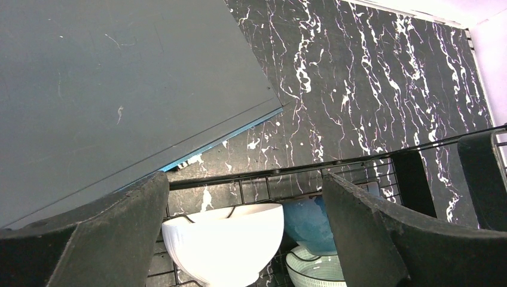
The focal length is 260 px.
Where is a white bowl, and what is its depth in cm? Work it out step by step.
Location: (222, 248)
Endpoints: (170, 256), (280, 240)
Size in the image = sqrt((280 - 170)**2 + (256 - 240)**2) = 111 px
Real size ~ 9.9 cm
Distance = focal length * real size / size in the image = 260 * 9.9 / 111 = 23.2 cm
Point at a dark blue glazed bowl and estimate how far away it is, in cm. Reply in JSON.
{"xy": [307, 227], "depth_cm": 26.0}
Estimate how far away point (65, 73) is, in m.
0.255
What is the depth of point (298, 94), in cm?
41.7
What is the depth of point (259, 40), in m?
0.411
